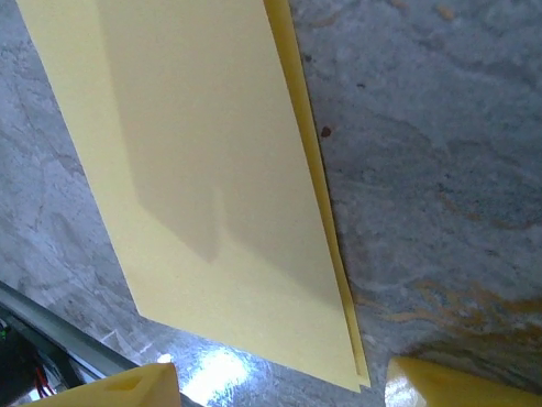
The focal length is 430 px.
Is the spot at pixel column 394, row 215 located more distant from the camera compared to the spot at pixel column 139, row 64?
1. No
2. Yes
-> 1
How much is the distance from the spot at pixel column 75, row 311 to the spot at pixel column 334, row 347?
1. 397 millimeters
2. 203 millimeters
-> 2
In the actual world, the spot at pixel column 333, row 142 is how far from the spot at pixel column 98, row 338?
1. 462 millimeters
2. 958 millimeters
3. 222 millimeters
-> 3
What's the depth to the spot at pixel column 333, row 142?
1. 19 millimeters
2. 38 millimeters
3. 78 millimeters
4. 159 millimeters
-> 3
